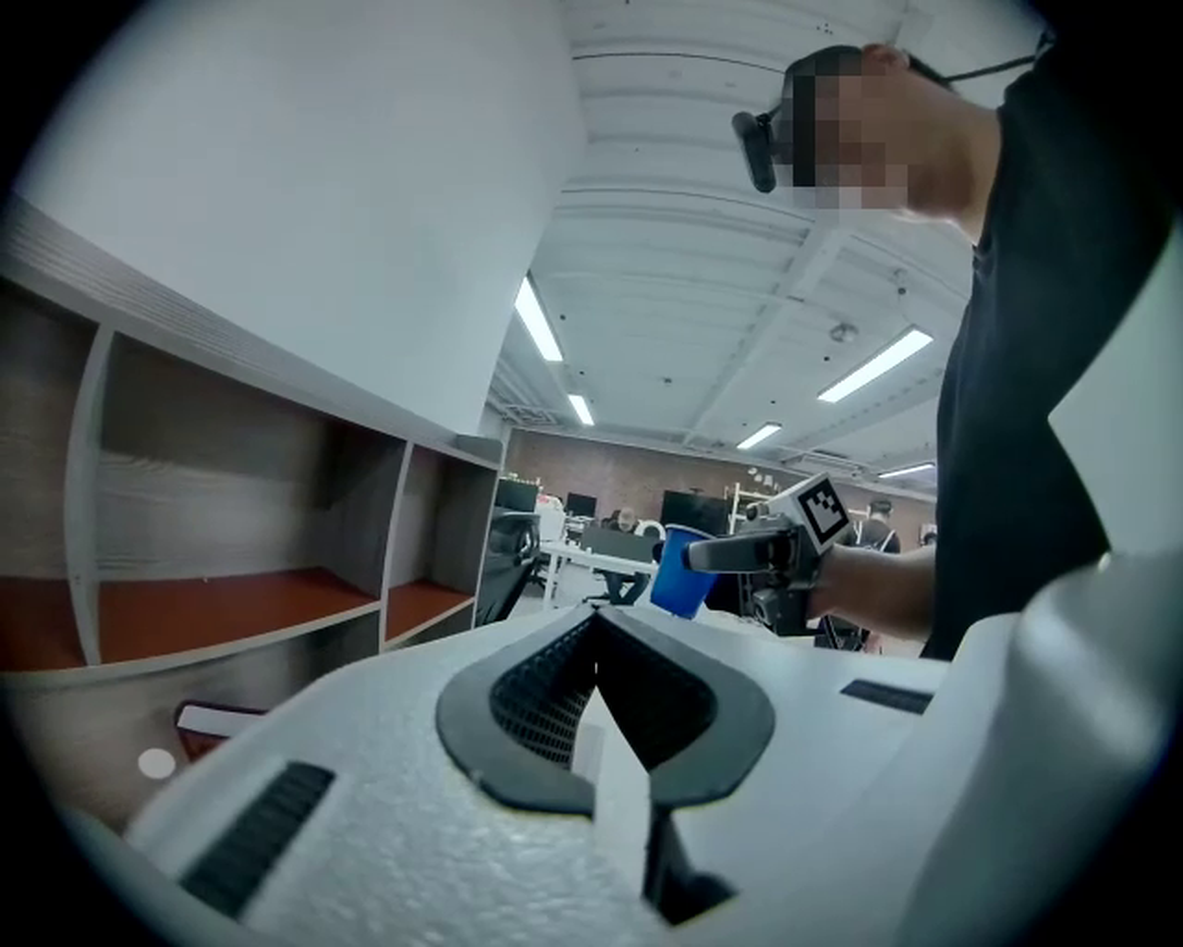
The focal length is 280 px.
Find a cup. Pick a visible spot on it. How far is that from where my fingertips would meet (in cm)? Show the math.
Where the fingertips would meet: at (610, 598), depth ≈ 11.0 cm
Cup: at (679, 572), depth ≈ 24.1 cm
Ahead = object depth - fingertip depth = 24.1 - 11.0 = 13.1 cm
Right of the fingertips ≈ 7.3 cm
Down from the fingertips ≈ 4.1 cm
Total distance = sqrt(ahead^2 + right^2 + down^2) = sqrt(13.1^2 + 7.3^2 + 4.1^2) = 15.5 cm
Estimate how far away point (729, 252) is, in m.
1.450
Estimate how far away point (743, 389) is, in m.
3.106
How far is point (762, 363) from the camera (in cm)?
252.4
